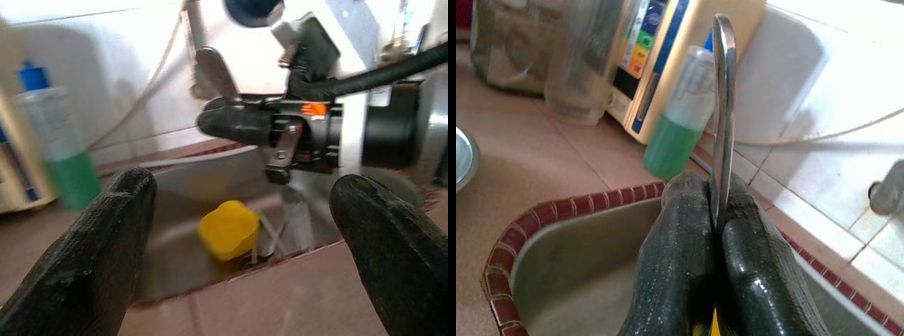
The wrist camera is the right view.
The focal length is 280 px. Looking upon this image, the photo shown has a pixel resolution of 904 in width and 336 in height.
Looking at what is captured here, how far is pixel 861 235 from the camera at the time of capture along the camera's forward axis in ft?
1.273

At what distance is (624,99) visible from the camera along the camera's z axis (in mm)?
403

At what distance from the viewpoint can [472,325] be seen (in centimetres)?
15.1

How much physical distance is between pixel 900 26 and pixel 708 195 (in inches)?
16.76

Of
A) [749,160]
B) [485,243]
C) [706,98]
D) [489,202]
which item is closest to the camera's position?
[485,243]

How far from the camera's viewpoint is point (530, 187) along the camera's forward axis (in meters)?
0.258

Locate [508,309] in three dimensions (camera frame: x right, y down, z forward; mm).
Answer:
(-100, 85, 166)

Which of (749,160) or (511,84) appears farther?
(749,160)

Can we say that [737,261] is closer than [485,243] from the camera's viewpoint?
Yes

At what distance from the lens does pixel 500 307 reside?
0.164m

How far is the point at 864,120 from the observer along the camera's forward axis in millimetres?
378

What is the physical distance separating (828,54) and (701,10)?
204 millimetres

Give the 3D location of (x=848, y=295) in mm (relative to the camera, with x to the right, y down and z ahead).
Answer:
(199, 155, 330)

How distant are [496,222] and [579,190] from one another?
84mm

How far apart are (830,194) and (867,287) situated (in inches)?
4.97

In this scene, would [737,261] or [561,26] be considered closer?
[737,261]

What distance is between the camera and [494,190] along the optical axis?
0.237 metres

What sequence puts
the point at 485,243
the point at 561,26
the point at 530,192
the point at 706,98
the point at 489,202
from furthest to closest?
the point at 561,26 > the point at 706,98 > the point at 530,192 > the point at 489,202 > the point at 485,243

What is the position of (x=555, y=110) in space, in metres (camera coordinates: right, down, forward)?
(-0.173, -0.075, 0.394)

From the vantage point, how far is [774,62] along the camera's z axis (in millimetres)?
447

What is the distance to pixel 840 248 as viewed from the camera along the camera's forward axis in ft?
1.327

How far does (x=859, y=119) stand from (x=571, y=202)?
37.7 cm

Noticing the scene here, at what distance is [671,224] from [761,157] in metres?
0.427
